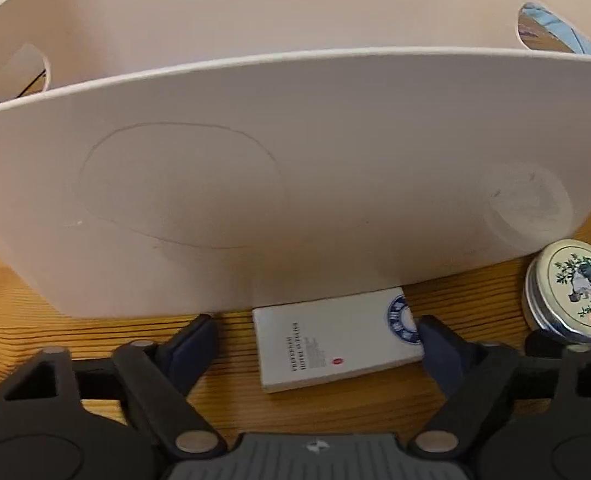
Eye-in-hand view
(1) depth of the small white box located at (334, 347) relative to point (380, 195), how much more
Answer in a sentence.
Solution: Depth-wise, the small white box located at (334, 347) exceeds point (380, 195) by 39 millimetres.
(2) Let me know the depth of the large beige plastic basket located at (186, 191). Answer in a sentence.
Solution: In this image, the depth of the large beige plastic basket located at (186, 191) is roughly 95 millimetres.
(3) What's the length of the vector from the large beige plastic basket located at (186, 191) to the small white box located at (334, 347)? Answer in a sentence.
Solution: The 3D distance between the large beige plastic basket located at (186, 191) and the small white box located at (334, 347) comes to 83 millimetres.
